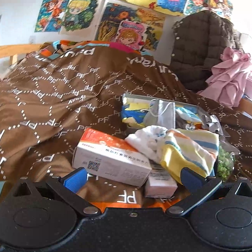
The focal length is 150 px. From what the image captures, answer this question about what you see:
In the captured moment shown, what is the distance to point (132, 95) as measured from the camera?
0.563m

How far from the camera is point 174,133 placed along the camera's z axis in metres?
0.282

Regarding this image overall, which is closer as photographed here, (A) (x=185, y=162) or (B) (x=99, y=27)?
(A) (x=185, y=162)

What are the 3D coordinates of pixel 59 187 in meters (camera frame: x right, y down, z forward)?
(-0.041, 0.037, 0.077)

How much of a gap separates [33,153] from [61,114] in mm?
157

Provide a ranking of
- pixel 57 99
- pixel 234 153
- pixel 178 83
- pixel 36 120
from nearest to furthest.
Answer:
pixel 36 120 < pixel 234 153 < pixel 57 99 < pixel 178 83

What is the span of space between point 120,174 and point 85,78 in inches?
17.91

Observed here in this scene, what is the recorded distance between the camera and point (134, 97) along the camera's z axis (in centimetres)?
57.0

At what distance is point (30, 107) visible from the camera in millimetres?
269

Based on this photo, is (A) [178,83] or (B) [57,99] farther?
(A) [178,83]

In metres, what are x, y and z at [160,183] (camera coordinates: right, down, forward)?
(0.057, 0.098, 0.227)

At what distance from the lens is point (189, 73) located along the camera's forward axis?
2.691 ft

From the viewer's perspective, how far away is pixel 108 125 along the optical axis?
40.2 cm

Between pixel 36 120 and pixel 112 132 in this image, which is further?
pixel 112 132

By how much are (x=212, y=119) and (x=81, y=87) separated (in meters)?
0.471

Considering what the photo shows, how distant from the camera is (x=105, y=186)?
210 millimetres

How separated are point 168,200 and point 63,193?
21.7cm

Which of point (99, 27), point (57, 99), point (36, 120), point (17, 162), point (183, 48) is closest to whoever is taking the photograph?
point (17, 162)

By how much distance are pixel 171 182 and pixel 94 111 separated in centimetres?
31.7

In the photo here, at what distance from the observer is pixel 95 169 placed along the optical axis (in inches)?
8.89

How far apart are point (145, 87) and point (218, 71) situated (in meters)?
0.430

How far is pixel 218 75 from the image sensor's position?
63.9 cm

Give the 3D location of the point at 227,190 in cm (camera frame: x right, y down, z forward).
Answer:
(6.7, 4.2, 7.2)
